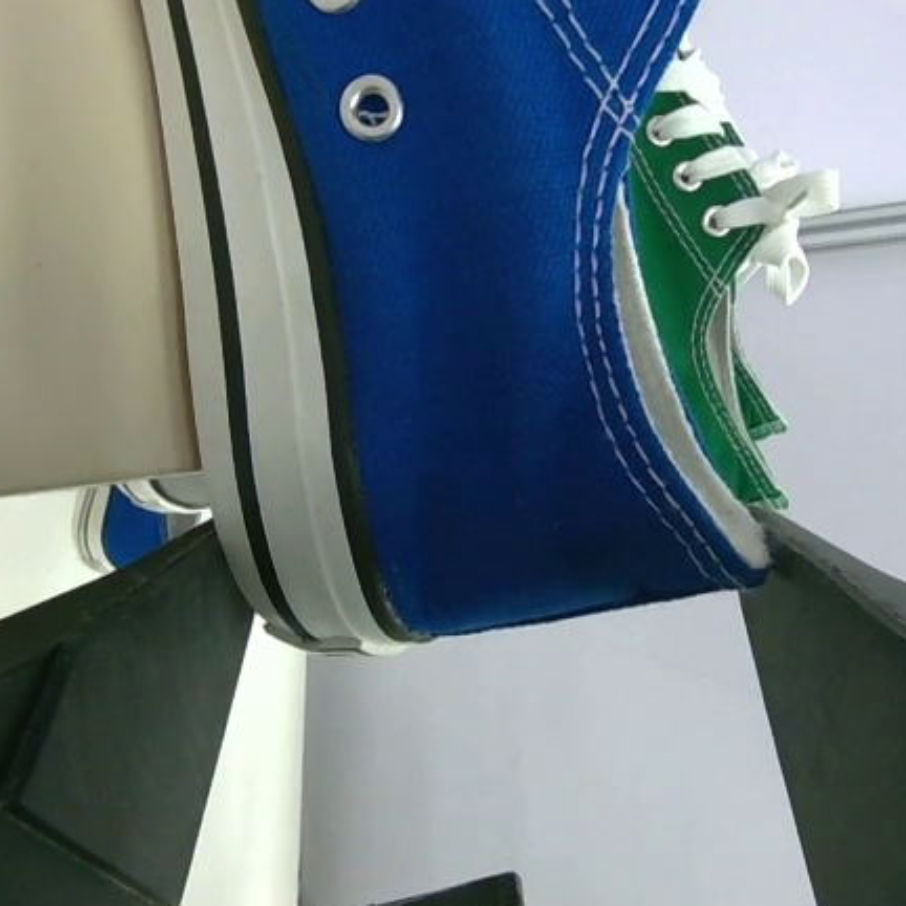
Is the end effector positioned to the right of the green shoe at (718, 208)?
[1] Yes
[2] No
2
From the camera's view, is the outer blue shoe at (401, 101) positioned to the right of the gripper?
[1] No
[2] Yes
1
do the fingertips undershoot the green shoe at (718, 208) when the gripper goes 300 millimeters forward?
[1] No
[2] Yes
1
If the robot picked up the outer blue shoe at (401, 101) and set it down at the green shoe at (718, 208), would the object move farther from the camera or closer to the camera?
[1] closer
[2] farther
2
